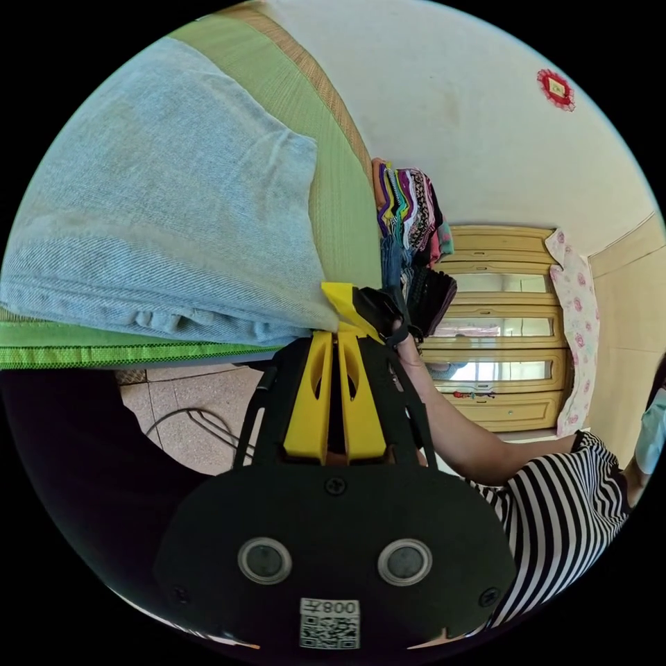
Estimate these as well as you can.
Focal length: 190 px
> Check if the surface at (411,214) is closer to camera than the surface at (413,483). Write 1 for yes and 0 for no.
0
> Which is nearest the camera out of the surface at (408,451) and the surface at (489,236)?
surface at (408,451)
> Could you check if the surface at (460,390) is closer to the camera than 95 cm? Write 1 for yes and 0 for no.
0
> Which one is more distant from the lens: the surface at (297,404) or the surface at (447,347)?
surface at (447,347)
